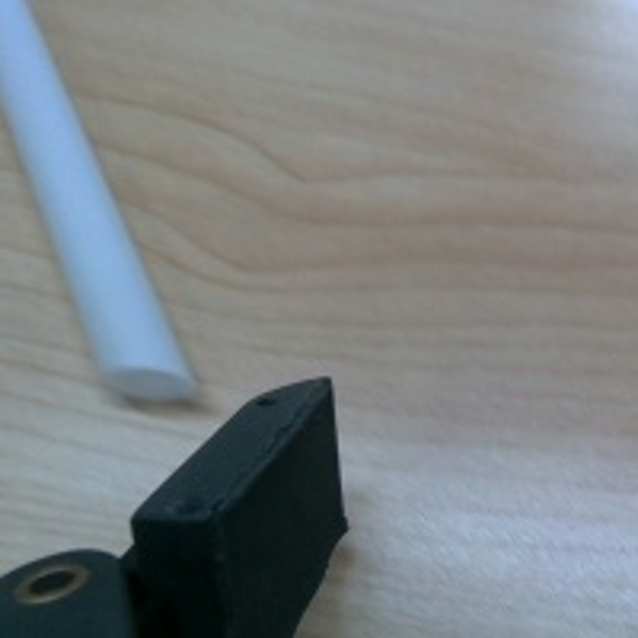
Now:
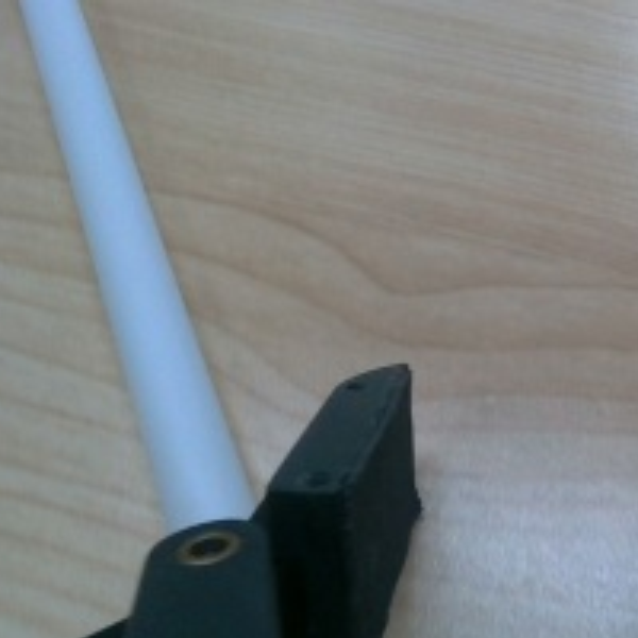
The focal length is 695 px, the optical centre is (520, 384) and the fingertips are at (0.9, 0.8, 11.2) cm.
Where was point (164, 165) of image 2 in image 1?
[84, 72]
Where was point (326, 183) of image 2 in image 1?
[242, 90]
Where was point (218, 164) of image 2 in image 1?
[136, 72]
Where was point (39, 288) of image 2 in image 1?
out of view
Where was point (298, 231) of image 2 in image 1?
[214, 129]
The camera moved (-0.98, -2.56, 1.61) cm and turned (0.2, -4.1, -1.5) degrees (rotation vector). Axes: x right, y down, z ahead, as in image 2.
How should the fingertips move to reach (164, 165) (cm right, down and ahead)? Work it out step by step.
Match in image 1: (84, 72)
Lens distortion: small
With the camera's turn undone = (84, 72) rotated by (-0.2, 4.1, 1.5) degrees = (159, 77)
Parallax in y = 77 - 165 = -88 px
Pixels from centre = 77 - 384 = -307 px
Depth = (focal length * move down - pixels from centre * move ahead) / parallax = (695 * (-2.56) - (-307) * 1.61) / (-88) = (-1779.2 - (-494.27)) / (-88) = -1284.93 / (-88) = 14.6 cm
Right of the camera = (x - centre x) * depth / focal length = (164 - 520) * 14.6 / 695 = -7.5 cm
Down from the camera = (y - centre y) * depth / focal length = (165 - 384) * 14.6 / 695 = -4.6 cm
From the fingertips = (right, down, depth) - fingertips = (-7.5, -4.6, 14.6) - (0.9, 0.8, 11.2) = (-8.4, -5.4, 3.4) cm
Between the fingers? no
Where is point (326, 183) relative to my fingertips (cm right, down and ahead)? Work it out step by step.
Match in image 1: (242, 90)
Lens distortion: small
With the camera's turn undone = (242, 90) rotated by (-0.2, 4.1, 1.5) degrees = (306, 94)
Parallax in y = 94 - 183 = -89 px
Pixels from centre = 94 - 384 = -290 px
Depth = (focal length * move down - pixels from centre * move ahead) / parallax = (695 * (-2.56) - (-290) * 1.61) / (-89) = (-1779.2 - (-466.9)) / (-89) = -1312.3 / (-89) = 14.7 cm
Right of the camera = (x - centre x) * depth / focal length = (326 - 520) * 14.7 / 695 = -4.1 cm
Down from the camera = (y - centre y) * depth / focal length = (183 - 384) * 14.7 / 695 = -4.3 cm
From the fingertips = (right, down, depth) - fingertips = (-4.1, -4.3, 14.7) - (0.9, 0.8, 11.2) = (-5.0, -5.1, 3.5) cm
Between the fingers? no
